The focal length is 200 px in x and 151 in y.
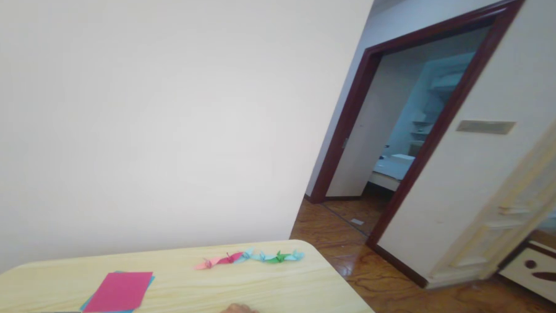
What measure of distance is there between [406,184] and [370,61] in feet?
4.854

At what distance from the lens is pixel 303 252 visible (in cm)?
57.3

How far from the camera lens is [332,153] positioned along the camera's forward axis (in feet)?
7.707

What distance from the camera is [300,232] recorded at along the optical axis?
1.694 metres

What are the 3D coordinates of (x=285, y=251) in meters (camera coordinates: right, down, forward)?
(0.019, 0.365, 0.556)

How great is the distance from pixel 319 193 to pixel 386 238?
98.7 cm

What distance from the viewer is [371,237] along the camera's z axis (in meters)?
1.753

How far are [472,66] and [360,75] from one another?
0.822 m

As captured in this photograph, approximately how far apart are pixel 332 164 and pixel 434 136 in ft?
3.316

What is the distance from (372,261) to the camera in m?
1.491

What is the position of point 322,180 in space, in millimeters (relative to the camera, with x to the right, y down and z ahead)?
(492, 386, 2454)

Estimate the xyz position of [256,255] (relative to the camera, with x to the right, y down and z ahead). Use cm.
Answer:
(-6.0, 36.4, 51.6)

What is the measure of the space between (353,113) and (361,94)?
237mm

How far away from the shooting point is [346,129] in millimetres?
2296

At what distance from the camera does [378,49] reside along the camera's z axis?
202.4 centimetres

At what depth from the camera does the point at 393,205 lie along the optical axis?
1.674m

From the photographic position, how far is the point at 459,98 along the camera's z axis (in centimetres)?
147.1
